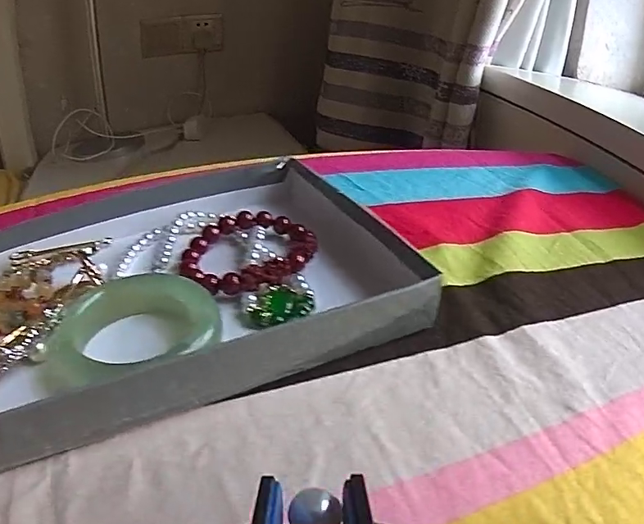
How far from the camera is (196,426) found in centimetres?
19.0

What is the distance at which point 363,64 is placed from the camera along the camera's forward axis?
0.832 meters

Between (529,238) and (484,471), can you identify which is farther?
(529,238)

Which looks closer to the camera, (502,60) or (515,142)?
(515,142)

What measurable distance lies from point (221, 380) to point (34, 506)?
0.302 feet

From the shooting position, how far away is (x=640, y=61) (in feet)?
2.523

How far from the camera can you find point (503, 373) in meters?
0.224

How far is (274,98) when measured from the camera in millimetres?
1142

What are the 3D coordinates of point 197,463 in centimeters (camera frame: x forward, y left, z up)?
(17.5, 4.8, -7.5)

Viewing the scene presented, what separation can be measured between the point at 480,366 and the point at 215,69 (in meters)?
1.012

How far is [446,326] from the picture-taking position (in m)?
0.253

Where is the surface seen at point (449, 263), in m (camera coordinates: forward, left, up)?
(0.306, -0.078, 0.001)

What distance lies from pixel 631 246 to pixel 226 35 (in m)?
0.948

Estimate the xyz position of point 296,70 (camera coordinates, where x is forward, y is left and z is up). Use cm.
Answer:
(112.7, 5.7, 45.3)

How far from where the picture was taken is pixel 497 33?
2.083 feet

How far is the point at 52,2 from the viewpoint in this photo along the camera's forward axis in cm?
85.5

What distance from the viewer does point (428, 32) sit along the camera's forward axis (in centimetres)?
79.1

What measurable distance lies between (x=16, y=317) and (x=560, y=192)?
445mm

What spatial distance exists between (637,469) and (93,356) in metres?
0.258

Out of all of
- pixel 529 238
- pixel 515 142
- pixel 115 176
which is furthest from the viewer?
pixel 115 176

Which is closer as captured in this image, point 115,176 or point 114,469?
point 114,469

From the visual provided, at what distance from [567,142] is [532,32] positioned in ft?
0.783

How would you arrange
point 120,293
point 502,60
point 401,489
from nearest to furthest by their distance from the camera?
1. point 401,489
2. point 120,293
3. point 502,60
